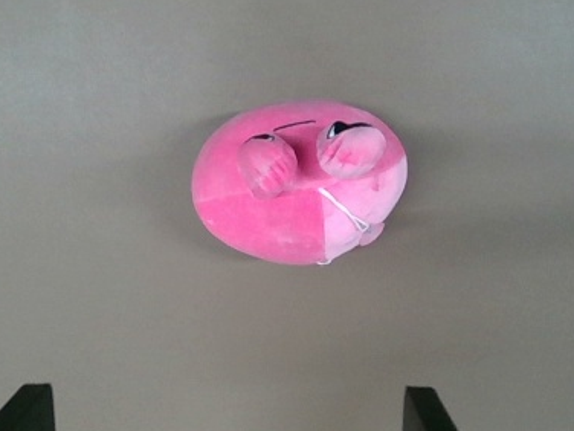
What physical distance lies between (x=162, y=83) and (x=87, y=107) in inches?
3.13

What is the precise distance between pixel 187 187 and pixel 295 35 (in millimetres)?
187

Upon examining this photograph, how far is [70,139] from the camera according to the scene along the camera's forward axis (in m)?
0.589

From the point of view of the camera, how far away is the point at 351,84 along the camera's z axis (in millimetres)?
592

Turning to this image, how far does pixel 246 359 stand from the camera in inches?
25.32

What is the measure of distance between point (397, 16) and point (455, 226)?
0.223 meters

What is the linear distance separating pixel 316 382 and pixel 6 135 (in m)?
0.416

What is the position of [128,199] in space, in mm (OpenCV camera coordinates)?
(-163, -17, 604)

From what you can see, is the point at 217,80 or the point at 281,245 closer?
the point at 281,245

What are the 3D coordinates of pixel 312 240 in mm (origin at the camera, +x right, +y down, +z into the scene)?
(20, 21, 497)

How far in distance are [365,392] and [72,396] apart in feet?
1.052

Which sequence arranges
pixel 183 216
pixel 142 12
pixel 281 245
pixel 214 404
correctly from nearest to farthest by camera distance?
pixel 281 245 < pixel 142 12 < pixel 183 216 < pixel 214 404

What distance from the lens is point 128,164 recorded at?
59.7cm

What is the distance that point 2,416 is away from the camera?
0.501 ft

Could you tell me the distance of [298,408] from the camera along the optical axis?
65.7 cm

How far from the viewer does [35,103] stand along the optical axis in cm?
58.0

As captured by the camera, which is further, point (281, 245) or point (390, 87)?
point (390, 87)

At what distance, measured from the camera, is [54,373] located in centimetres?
63.6

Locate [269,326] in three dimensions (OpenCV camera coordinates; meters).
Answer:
(-0.019, 0.118, 0.637)

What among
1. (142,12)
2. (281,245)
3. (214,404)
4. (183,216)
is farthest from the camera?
(214,404)

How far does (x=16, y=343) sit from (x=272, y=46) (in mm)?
414

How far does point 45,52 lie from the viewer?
57.1cm
